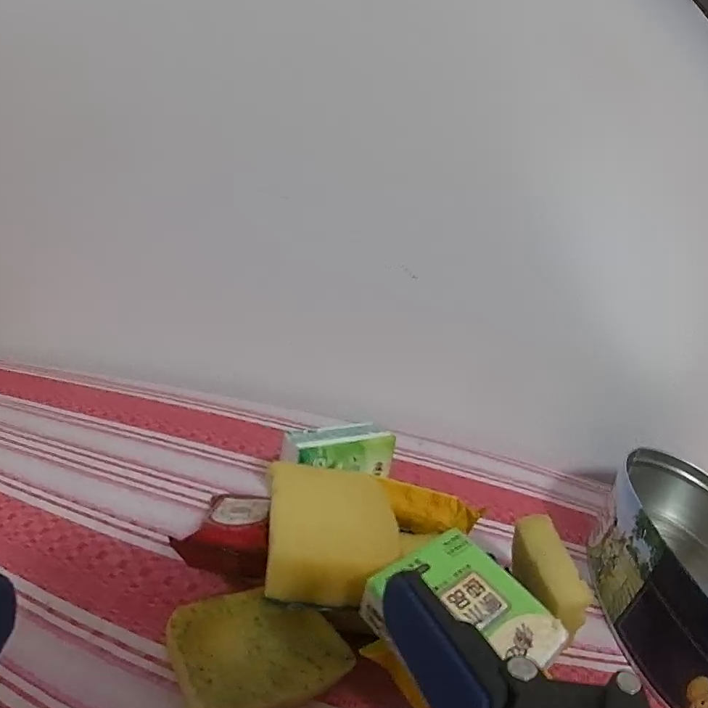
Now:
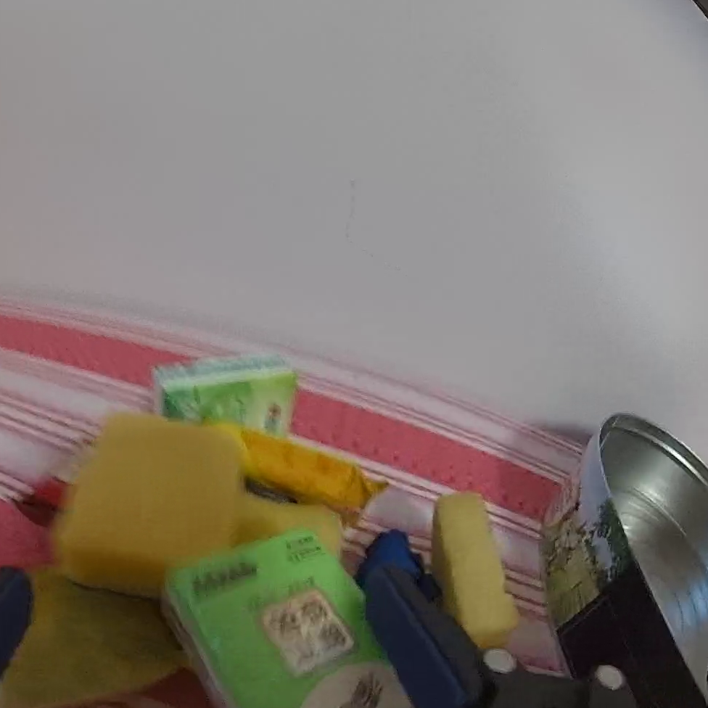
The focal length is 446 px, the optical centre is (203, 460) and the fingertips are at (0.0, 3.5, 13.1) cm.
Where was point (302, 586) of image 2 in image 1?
[463, 571]
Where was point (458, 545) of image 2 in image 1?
[538, 551]
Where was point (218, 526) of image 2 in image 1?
[391, 541]
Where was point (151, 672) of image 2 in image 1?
[334, 671]
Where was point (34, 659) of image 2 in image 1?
[228, 673]
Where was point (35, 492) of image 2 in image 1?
[187, 539]
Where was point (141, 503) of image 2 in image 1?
[326, 528]
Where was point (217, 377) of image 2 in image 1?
[336, 439]
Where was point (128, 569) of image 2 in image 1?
[330, 579]
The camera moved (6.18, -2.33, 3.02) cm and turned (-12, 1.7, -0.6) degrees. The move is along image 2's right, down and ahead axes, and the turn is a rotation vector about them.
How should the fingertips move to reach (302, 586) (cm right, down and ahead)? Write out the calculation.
Match in image 1: (463, 571)
Lens distortion: too large to triangulate
Depth ≈ 12.6 cm
Right of the camera ≈ 2.9 cm
Down from the camera ≈ 3.7 cm
From the fingertips = (right, down, depth) − fingertips = (2.9, 3.7, 12.6) − (0.0, 3.5, 13.1) = (2.9, 0.2, -0.5) cm
Would the fingertips close on that exact spot? maybe
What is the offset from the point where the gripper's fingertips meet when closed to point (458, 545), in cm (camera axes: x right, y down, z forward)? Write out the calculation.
Match in image 1: (538, 551)
Lens distortion: too large to triangulate
Depth ≈ 15.9 cm
Right of the camera ≈ 10.5 cm
Down from the camera ≈ 3.5 cm
From the fingertips = (right, down, depth) − fingertips = (10.5, 3.5, 15.9) − (0.0, 3.5, 13.1) = (10.5, 0.0, 2.8) cm
Would the fingertips close on that exact spot? no
